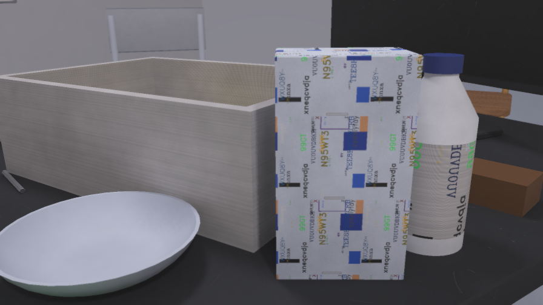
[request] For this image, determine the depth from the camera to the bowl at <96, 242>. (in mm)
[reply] 389
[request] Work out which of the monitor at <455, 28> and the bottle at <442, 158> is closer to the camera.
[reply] bottle
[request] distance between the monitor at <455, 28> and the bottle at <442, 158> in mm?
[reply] 407
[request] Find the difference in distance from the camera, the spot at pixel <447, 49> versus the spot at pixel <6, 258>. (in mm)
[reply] 362
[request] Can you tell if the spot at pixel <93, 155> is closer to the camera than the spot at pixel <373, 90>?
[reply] no
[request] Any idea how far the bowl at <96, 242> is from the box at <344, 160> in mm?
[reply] 226
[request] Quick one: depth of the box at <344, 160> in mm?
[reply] 311
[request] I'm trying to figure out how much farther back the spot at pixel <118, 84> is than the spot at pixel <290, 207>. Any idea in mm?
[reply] 360
